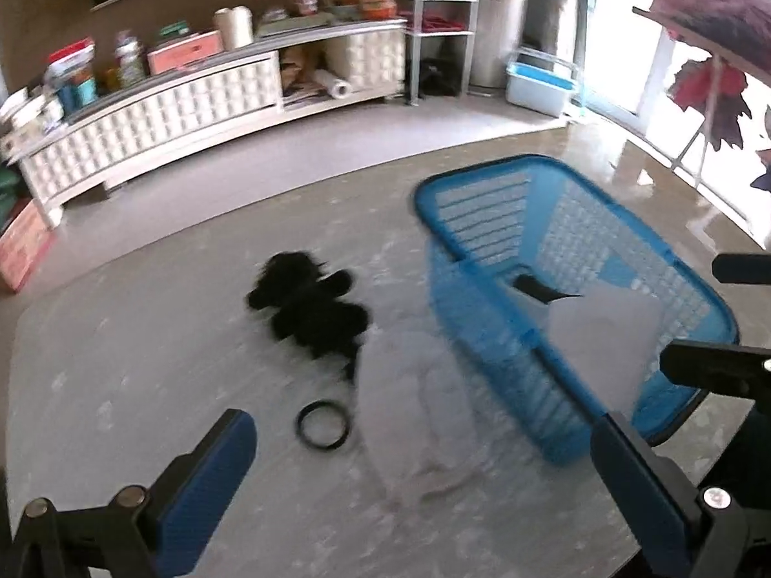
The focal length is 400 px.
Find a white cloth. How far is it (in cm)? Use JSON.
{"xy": [416, 423], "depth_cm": 30.9}
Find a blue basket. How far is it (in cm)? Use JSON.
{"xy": [502, 219], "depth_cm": 38.5}
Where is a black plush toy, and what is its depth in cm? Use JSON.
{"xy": [312, 313], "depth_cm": 32.7}
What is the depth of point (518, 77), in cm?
161.9
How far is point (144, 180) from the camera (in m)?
1.23
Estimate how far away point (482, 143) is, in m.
0.62
